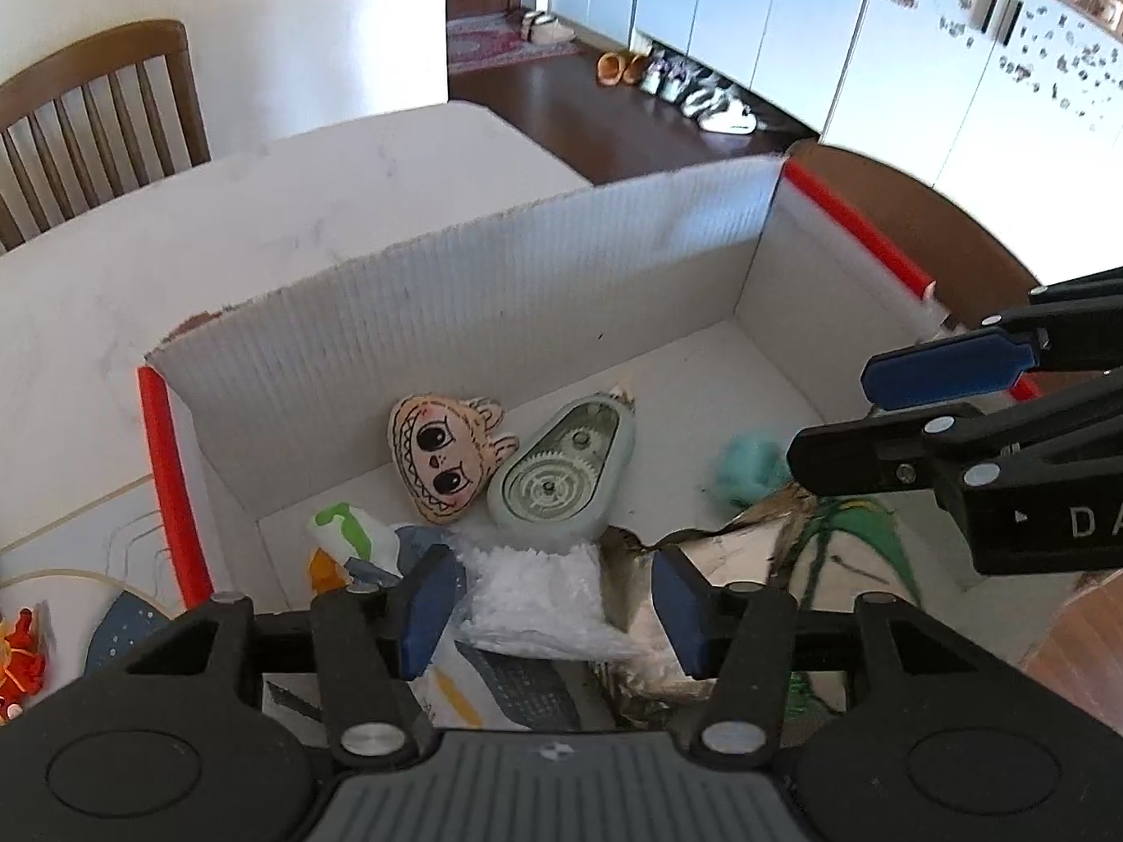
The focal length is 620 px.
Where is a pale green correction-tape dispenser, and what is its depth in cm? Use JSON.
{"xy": [561, 472], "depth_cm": 25.3}
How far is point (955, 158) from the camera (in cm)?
135.0
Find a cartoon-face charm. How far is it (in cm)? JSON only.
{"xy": [445, 456], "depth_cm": 24.1}
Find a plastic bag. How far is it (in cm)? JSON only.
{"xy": [536, 590], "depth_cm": 20.0}
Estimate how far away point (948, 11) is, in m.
1.123
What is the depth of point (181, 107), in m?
0.806
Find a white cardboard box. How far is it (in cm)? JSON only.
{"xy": [478, 292], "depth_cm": 23.1}
